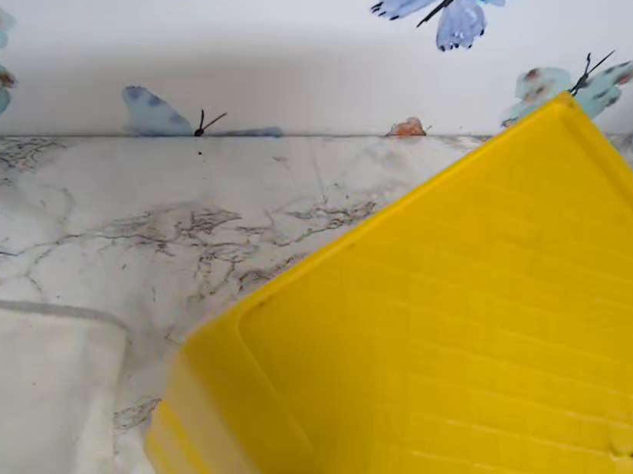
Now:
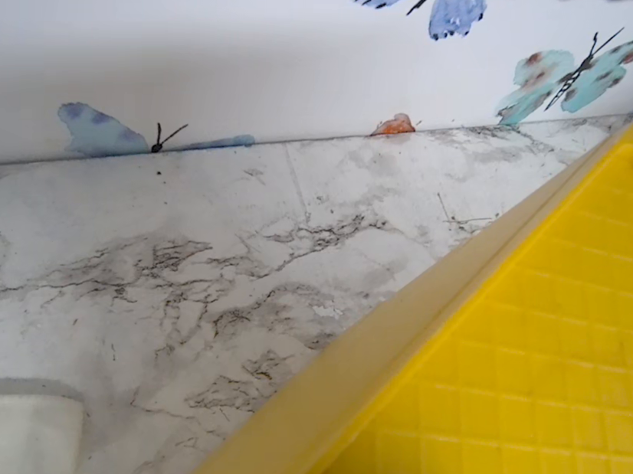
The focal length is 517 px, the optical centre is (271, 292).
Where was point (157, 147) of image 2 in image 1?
[199, 131]
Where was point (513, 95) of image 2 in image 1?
[515, 107]
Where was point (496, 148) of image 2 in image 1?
hidden
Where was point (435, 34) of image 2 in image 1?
[442, 46]
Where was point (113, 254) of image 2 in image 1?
[158, 216]
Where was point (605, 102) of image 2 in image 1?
[604, 121]
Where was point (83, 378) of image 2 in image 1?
[128, 313]
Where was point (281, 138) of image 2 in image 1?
[306, 133]
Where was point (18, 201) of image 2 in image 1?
[83, 166]
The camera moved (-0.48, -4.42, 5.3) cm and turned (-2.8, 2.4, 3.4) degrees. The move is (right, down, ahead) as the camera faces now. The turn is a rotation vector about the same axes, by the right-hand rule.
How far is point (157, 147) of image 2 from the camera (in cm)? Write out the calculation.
Same point in image 1: (199, 131)
Lens distortion: small, but non-square pixels can throw off triangulation
Depth by eye: about 35.3 cm
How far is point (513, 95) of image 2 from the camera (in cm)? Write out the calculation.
Same point in image 1: (515, 107)
Lens distortion: small, but non-square pixels can throw off triangulation
Depth by eye: about 43.1 cm
